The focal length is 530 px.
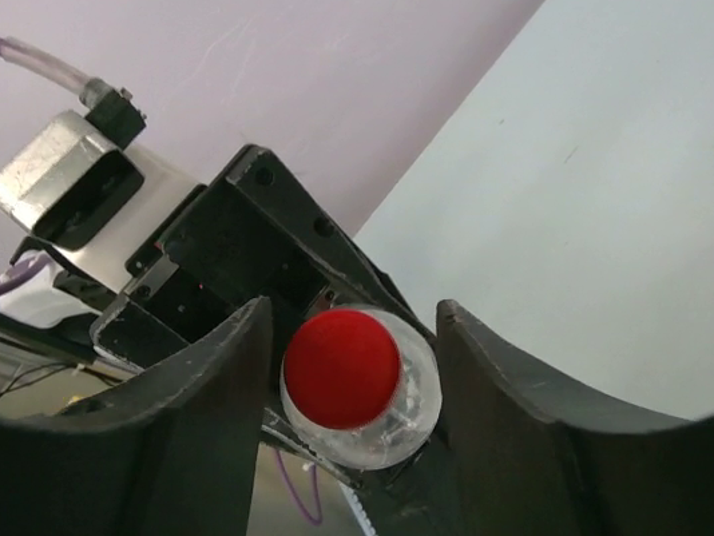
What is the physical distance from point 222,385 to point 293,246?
0.12 m

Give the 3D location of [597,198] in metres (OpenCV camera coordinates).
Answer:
(0.263, -0.076, 0.568)

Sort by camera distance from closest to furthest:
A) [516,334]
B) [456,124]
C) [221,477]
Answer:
[221,477], [516,334], [456,124]

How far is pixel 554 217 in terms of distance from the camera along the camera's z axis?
23.41 inches

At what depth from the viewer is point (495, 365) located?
9.5 centimetres

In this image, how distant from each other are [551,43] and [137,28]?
0.56 meters

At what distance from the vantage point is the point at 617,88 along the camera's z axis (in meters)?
0.62

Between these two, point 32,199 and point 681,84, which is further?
point 681,84

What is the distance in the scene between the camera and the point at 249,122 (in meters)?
0.74

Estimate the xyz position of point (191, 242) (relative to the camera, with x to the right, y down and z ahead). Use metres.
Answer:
(-0.065, -0.010, 0.206)

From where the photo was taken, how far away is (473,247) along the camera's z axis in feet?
2.15

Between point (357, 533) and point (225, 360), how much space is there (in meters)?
0.55

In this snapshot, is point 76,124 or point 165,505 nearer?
point 165,505

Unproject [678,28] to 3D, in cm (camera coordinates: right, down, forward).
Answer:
(37.9, -28.2, 60.0)

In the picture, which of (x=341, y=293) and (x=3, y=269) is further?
(x=3, y=269)

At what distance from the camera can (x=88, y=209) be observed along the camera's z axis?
0.680ft

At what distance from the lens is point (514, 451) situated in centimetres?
7.5

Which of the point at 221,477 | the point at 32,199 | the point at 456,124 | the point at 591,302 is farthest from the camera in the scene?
the point at 456,124

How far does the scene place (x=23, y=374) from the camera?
742 millimetres

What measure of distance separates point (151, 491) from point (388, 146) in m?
0.83

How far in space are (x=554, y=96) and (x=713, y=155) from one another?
0.23 m

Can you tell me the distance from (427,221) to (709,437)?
0.71m

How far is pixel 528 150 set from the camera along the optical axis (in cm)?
67.0
